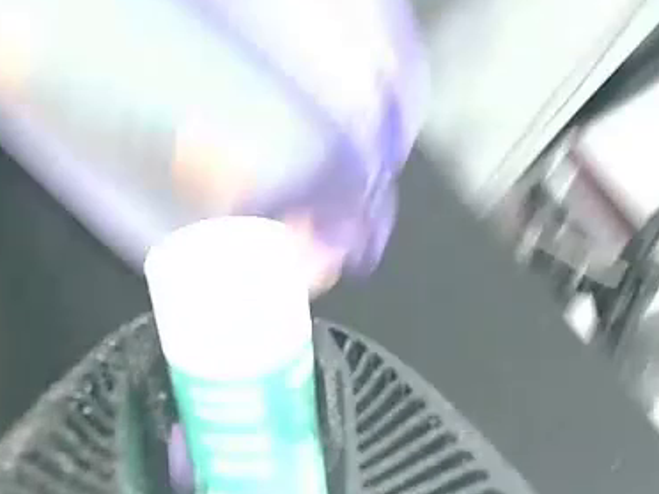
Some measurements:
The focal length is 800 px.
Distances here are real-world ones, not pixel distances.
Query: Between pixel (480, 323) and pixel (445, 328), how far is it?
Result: Approximately 25 millimeters
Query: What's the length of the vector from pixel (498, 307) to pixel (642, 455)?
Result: Approximately 111 millimeters
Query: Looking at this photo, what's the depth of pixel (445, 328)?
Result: Approximately 415 millimeters
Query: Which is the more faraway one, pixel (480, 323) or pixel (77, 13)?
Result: Pixel (480, 323)
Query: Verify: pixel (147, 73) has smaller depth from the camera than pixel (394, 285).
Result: Yep
